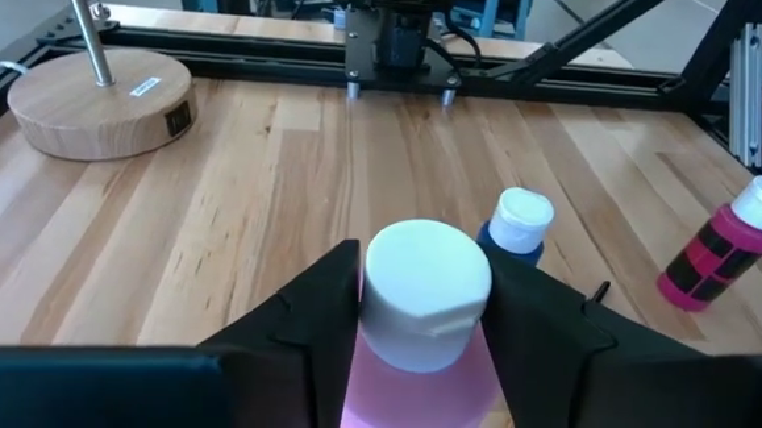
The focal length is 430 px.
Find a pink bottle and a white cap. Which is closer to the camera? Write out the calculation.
Pink bottle: at (740, 232), depth ≈ 25.0 cm
White cap: at (427, 265), depth ≈ 9.1 cm
Compare the depths: 9.1 < 25.0
Answer: white cap
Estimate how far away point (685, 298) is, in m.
0.288
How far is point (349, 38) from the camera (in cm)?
51.0
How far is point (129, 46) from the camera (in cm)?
47.6
